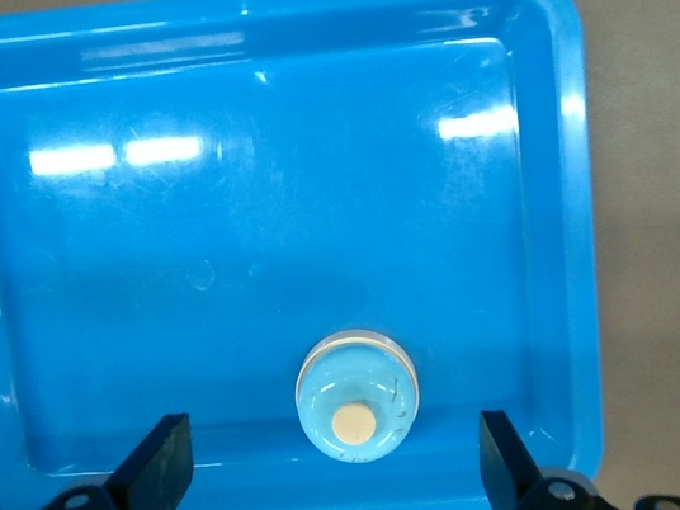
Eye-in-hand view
Comparing the spot at pixel (46, 330) and the light blue bell at (353, 396), the smaller distance from the camera belongs to the light blue bell at (353, 396).
The spot at pixel (560, 23) is at a depth of 21 centimeters.
The distance between the camera and the spot at pixel (546, 149) comes out to 22 centimeters.
The spot at pixel (354, 157) lies at roughly 25 centimeters from the camera.
The distance between the camera and the spot at pixel (641, 61) comes out to 23 centimeters.
The spot at pixel (582, 133) lies at roughly 21 centimeters from the camera.
